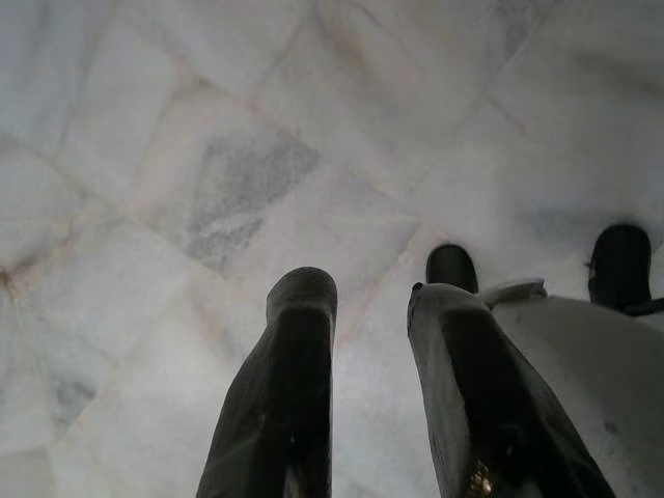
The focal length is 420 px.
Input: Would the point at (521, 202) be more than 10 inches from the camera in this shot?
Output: Yep.
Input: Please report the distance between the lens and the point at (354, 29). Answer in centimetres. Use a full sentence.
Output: From the lens, the point at (354, 29) is about 61.1 centimetres away.
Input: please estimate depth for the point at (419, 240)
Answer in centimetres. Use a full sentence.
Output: The point at (419, 240) lies at roughly 62.2 centimetres from the camera.
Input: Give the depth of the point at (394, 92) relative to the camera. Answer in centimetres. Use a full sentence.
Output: Relative to the camera, the point at (394, 92) sits at a depth of 60.9 centimetres.
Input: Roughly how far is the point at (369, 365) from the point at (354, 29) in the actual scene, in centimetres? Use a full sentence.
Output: The distance from the point at (369, 365) to the point at (354, 29) is 50.6 centimetres.
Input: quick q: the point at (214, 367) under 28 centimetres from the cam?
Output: Nope.
